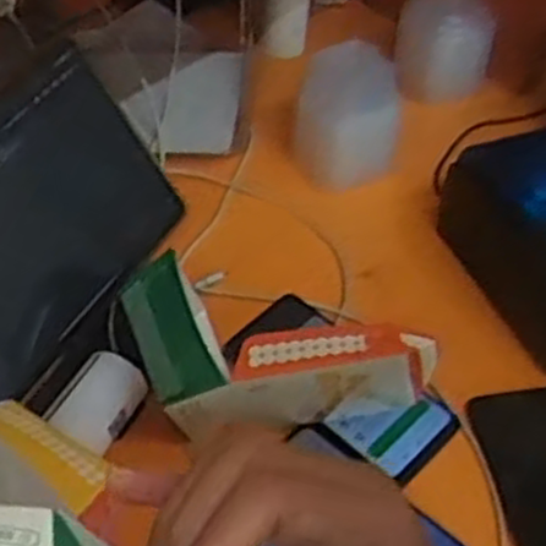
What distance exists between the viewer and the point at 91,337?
704mm

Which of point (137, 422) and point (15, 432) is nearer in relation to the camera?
point (15, 432)

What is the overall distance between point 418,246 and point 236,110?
0.239 m

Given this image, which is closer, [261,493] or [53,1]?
[261,493]

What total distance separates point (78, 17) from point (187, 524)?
807 millimetres

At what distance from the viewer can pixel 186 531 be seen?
0.272 m

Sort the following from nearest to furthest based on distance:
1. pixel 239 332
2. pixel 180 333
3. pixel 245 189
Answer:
pixel 180 333
pixel 239 332
pixel 245 189

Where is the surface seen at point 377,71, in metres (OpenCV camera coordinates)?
(0.086, -0.166, 0.797)

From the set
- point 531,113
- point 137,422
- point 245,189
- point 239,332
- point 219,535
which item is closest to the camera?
point 219,535

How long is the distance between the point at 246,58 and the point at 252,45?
2.07 inches

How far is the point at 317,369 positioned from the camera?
592 mm

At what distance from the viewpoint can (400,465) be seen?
675 mm

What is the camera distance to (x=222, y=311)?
2.513ft

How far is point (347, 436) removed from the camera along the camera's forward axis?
0.682 metres

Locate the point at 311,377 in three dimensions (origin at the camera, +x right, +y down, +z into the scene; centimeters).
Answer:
(2.3, 6.3, 59.8)

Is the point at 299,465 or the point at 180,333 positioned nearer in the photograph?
the point at 299,465

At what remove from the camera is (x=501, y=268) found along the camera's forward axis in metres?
0.721

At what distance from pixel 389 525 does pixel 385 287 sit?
1.651ft

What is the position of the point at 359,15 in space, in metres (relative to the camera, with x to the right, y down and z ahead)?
(0.089, -0.267, 0.997)

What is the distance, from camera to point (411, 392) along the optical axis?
0.670m

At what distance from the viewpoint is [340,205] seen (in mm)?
820

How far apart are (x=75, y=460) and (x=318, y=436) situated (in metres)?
0.193

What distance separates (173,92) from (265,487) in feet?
2.268
